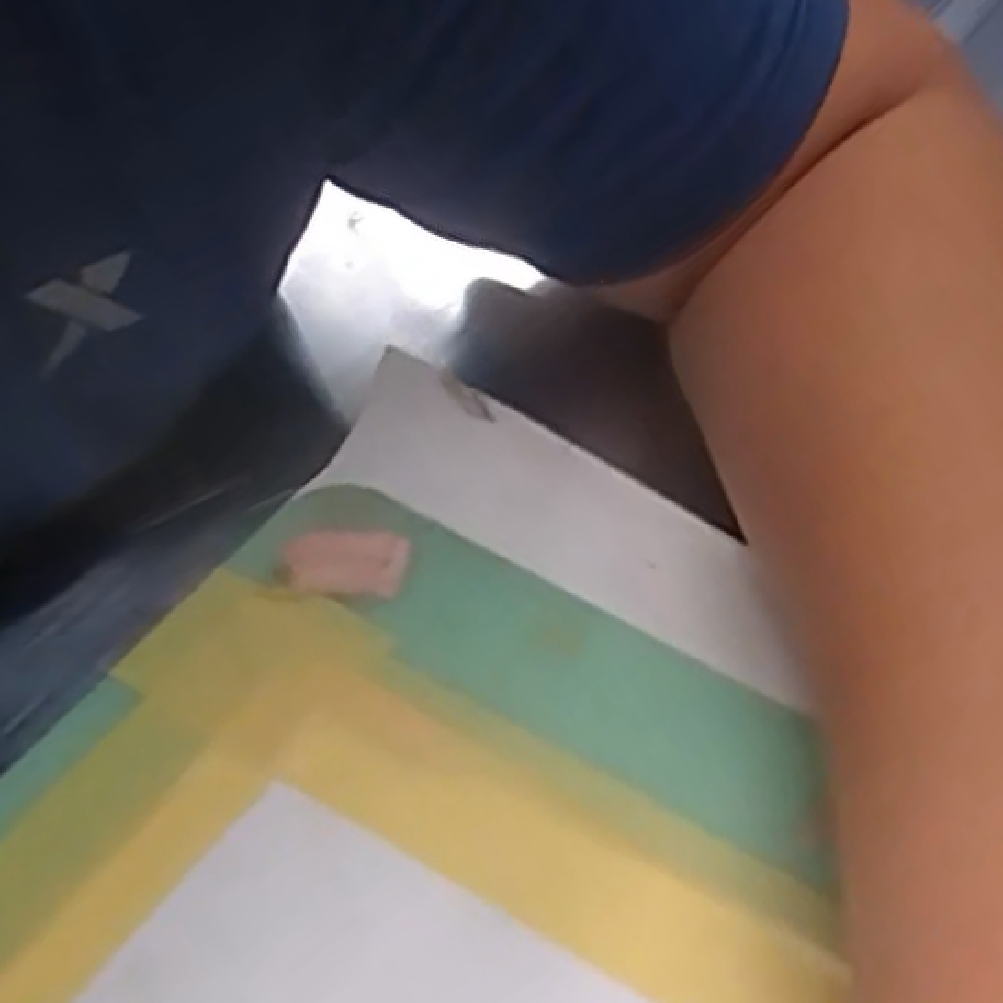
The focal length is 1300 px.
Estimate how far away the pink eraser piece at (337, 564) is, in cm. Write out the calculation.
Endpoints: (279, 562), (409, 564)
True size ≈ 3.4 cm
Apparent size = √((409 - 279)² + (564 - 562)²) = 130 px
Depth = focal length · true size / apparent size = 1300 · 3.4 / 130 = 34.0 cm
